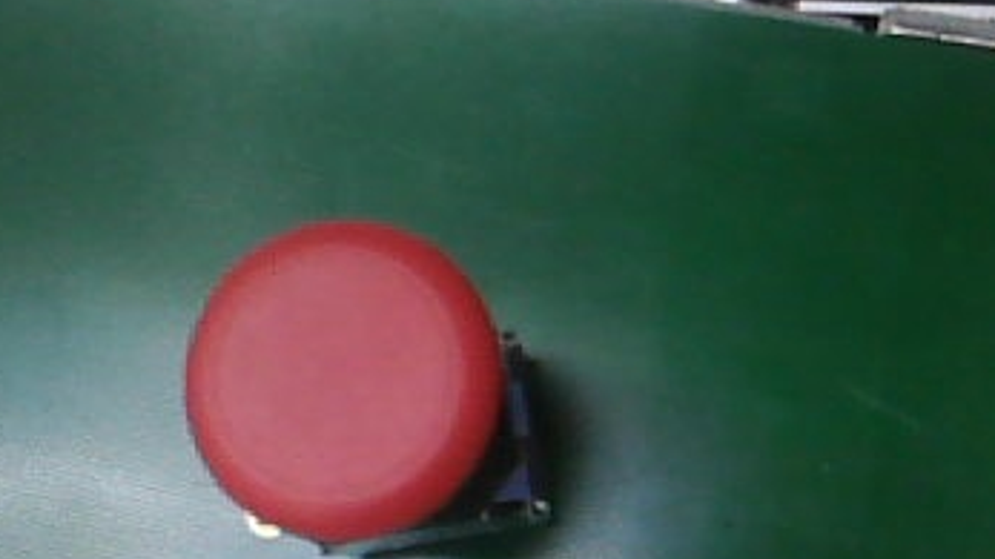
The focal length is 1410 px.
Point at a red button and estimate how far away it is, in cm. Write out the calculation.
Pixel: (342, 356)
Opposite edges: (290, 528), (401, 232)
Size in the image = √((401 - 290)² + (528 - 232)²) = 316 px
Physical size ≈ 3.7 cm
Distance from the camera = focal length × physical size / size in the image = 1410 × 3.7 / 316 = 16.5 cm
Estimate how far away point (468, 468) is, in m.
0.168
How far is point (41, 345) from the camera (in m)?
0.247
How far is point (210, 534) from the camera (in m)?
0.239
